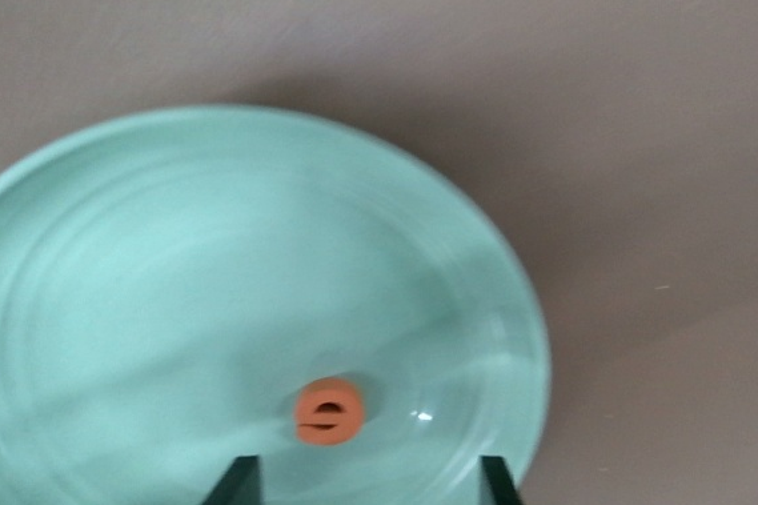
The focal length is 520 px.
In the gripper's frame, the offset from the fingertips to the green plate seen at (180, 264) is 0.061 meters to the left, 0.068 meters up and 0.008 meters forward.
